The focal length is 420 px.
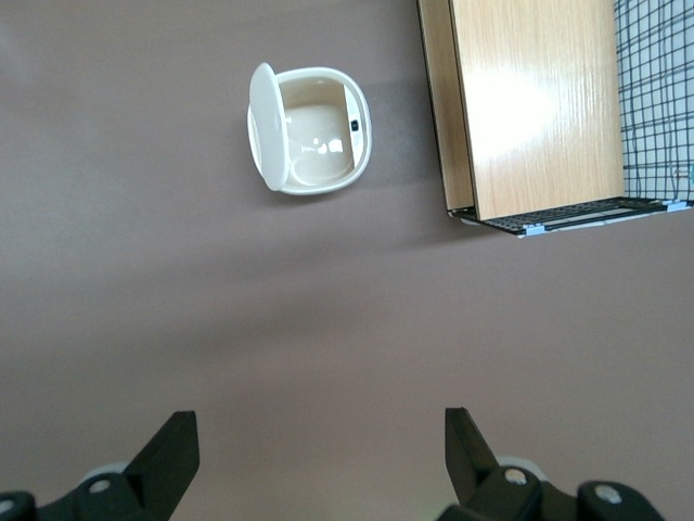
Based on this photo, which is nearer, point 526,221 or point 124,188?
point 526,221

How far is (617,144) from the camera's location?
0.426 metres

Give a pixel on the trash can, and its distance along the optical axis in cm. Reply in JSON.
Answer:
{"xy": [310, 130], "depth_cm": 57.0}

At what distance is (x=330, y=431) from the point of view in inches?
25.92

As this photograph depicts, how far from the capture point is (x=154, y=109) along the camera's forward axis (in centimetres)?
57.5

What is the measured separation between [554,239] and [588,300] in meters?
0.109

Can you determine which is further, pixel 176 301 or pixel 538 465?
pixel 538 465

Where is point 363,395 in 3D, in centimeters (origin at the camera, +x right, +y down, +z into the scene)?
(1.9, 20.8, 64.9)

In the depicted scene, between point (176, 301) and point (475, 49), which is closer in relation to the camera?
point (475, 49)

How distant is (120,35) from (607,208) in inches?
24.97

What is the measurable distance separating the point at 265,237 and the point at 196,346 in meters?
0.200

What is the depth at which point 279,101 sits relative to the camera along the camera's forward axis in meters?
0.401

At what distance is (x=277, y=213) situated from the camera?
23.63 inches

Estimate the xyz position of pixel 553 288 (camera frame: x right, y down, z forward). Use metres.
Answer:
(0.301, 0.040, 0.621)

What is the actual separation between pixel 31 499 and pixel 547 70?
1.585 ft

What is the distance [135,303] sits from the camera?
622 mm

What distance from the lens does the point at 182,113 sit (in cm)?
57.6

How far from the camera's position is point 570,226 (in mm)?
350
